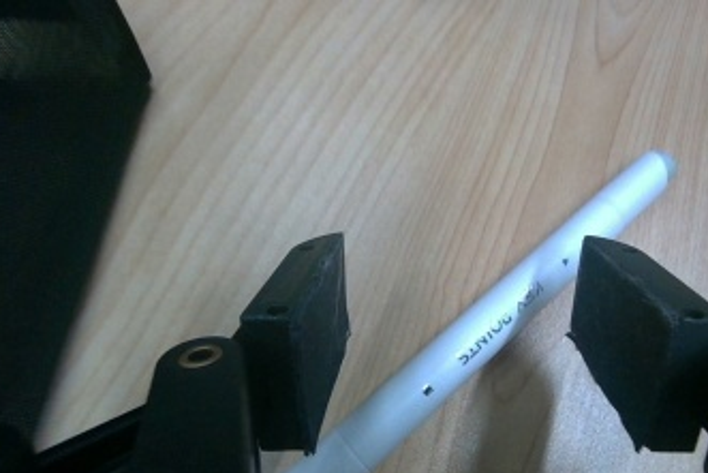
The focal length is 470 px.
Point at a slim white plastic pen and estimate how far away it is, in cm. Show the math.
Position in the image: (501, 322)
Endpoints: (456, 322), (490, 358)
Span in the image = √((490 − 456)² + (358 − 322)²) = 50 px
Real span ≈ 1.2 cm
Depth = focal length × real span / span in the image = 470 × 1.2 / 50 = 11.3 cm
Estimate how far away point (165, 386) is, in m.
0.062
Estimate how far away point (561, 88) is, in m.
0.162
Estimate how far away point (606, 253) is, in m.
0.090
